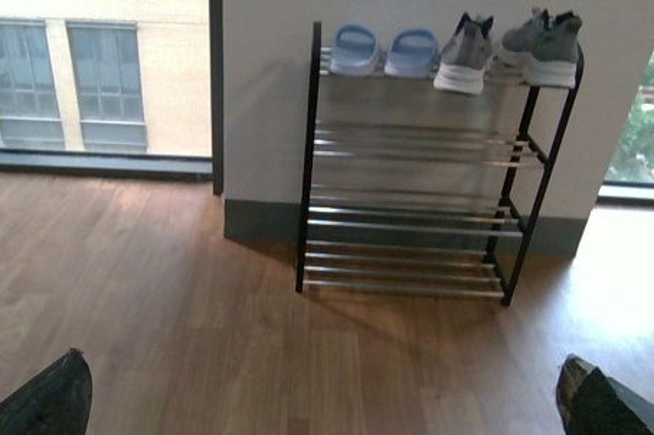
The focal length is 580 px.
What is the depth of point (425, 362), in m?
1.069
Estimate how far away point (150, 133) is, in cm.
179.2
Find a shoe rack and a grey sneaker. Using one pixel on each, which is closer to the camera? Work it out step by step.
Shoe rack: pixel (461, 259), depth ≈ 136.1 cm
Grey sneaker: pixel (467, 51), depth ≈ 102.9 cm
Depths: 102.9 < 136.1
Answer: grey sneaker
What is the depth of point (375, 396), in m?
0.995
